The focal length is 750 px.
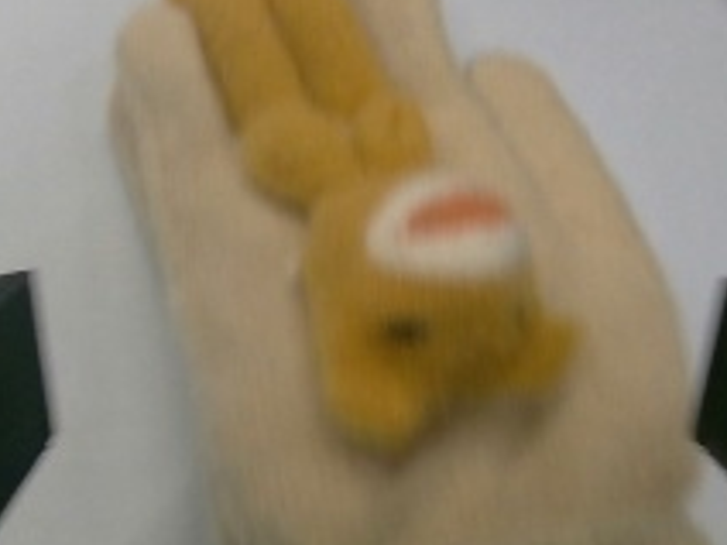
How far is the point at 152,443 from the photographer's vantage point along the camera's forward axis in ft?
0.498

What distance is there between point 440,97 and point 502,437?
8.4cm

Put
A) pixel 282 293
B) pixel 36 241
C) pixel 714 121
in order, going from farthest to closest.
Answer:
1. pixel 714 121
2. pixel 36 241
3. pixel 282 293

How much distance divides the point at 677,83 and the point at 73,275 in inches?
6.55

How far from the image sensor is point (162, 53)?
16.9cm

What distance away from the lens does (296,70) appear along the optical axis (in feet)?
0.563

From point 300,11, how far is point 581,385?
105 mm

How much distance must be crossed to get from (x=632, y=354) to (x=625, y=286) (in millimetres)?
18

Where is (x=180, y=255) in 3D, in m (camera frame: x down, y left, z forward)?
(-0.003, 0.036, 0.146)

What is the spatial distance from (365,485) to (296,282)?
1.59 inches

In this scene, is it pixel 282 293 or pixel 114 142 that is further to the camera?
pixel 114 142

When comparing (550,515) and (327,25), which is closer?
(550,515)

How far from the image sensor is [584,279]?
152 mm

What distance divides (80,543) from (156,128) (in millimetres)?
88

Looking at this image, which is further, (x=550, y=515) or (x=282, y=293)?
(x=282, y=293)

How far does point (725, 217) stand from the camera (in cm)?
19.4

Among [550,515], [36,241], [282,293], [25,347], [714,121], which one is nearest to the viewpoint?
[25,347]

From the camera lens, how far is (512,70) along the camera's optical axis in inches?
7.35

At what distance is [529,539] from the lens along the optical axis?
112 mm

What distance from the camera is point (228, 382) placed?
12.6cm

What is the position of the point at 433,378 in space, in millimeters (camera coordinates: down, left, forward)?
(17, -11, 119)

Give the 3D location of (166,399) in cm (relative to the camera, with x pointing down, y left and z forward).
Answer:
(2.7, 4.2, 15.6)

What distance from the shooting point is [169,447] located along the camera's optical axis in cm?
15.2
